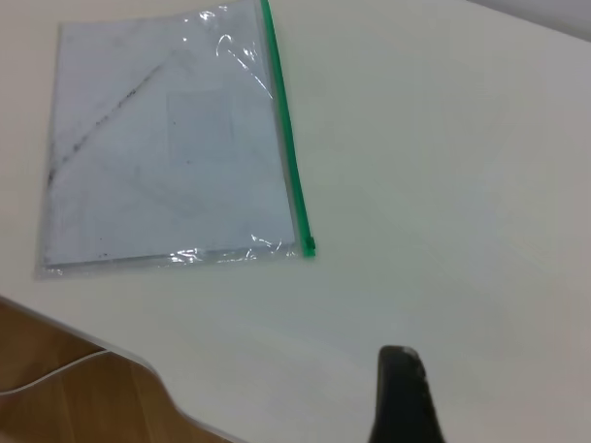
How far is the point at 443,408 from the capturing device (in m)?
0.468

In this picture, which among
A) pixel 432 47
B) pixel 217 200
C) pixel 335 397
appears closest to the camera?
pixel 335 397

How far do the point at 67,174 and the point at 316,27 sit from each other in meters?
0.330

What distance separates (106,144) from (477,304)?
0.378 meters

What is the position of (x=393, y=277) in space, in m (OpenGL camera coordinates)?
(0.087, -0.050, -0.526)

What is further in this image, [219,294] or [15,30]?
[15,30]

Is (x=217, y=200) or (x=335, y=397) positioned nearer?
(x=335, y=397)

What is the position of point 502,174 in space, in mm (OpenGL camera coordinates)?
(208, 48, -599)

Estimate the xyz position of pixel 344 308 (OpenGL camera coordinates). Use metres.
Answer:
(0.043, -0.075, -0.507)

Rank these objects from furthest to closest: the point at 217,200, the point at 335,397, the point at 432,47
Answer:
the point at 432,47 > the point at 217,200 > the point at 335,397

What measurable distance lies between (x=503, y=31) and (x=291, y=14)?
254 mm

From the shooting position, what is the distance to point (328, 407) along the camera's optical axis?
1.512ft

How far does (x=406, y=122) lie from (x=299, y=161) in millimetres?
127

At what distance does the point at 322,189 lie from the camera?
57.1 cm

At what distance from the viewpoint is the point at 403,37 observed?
69.5cm

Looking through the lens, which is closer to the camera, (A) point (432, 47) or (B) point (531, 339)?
(B) point (531, 339)

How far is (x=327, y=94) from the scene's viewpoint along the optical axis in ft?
2.090

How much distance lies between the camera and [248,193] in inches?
22.05

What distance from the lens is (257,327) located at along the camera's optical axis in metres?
0.491

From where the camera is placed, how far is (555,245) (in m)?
0.559

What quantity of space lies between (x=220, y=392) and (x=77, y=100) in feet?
1.098

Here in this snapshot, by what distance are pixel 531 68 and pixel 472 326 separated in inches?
13.40

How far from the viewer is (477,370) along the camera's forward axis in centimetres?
48.7
